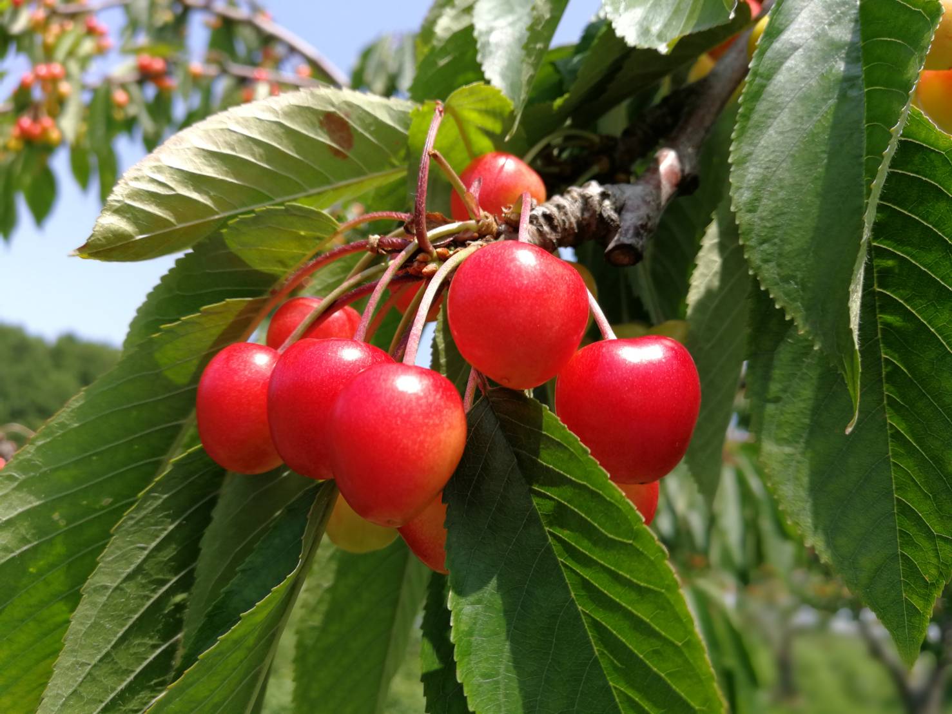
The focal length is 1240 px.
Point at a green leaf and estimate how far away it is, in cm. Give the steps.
Position in the image: (252, 169)
Endpoints: (78, 249), (409, 109)
Apparent size = sqrt((409 - 78)^2 + (249 - 109)^2) = 359 px
Actual size: about 7.2 cm
Distance = focal length * actual size / apparent size = 1240 * 7.2 / 359 = 24.9 cm
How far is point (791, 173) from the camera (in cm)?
19.4
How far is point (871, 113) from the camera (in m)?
0.193
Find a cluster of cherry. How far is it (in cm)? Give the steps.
Position in the image: (425, 408)
Endpoints: (201, 431), (684, 351)
Apparent size = sqrt((684 - 201)^2 + (431 - 351)^2) = 490 px
Actual size: about 7.6 cm
Distance = focal length * actual size / apparent size = 1240 * 7.6 / 490 = 19.2 cm
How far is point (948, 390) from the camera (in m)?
0.200
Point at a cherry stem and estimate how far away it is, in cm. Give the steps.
Position in the image: (425, 181)
Endpoints: (421, 249), (438, 101)
Apparent size = sqrt((438 - 421)^2 + (249 - 101)^2) = 149 px
Actual size: about 2.5 cm
Distance = focal length * actual size / apparent size = 1240 * 2.5 / 149 = 20.8 cm
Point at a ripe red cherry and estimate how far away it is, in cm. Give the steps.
Position in the image: (395, 440)
Endpoints: (374, 522), (414, 366)
Apparent size = sqrt((414 - 374)^2 + (522 - 366)^2) = 161 px
Actual size: about 2.4 cm
Distance = focal length * actual size / apparent size = 1240 * 2.4 / 161 = 18.5 cm
